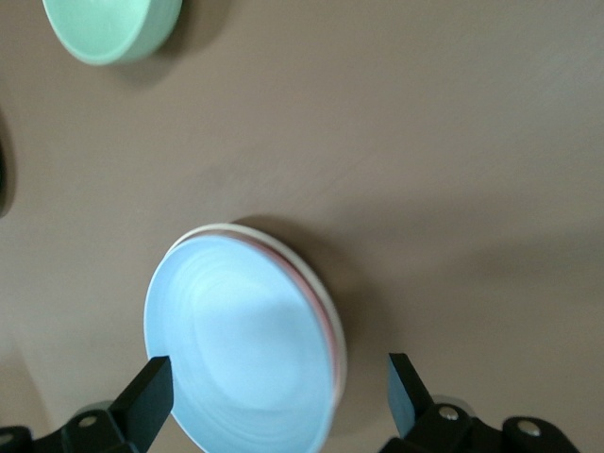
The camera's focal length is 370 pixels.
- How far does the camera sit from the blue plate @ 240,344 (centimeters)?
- about 30.4 cm
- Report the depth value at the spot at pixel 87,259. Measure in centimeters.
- about 41.4 cm
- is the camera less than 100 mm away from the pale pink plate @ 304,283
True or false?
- false
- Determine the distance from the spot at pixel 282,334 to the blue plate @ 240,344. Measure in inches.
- about 1.8 in
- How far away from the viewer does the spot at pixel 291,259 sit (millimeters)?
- about 283 mm
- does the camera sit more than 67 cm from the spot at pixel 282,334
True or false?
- false
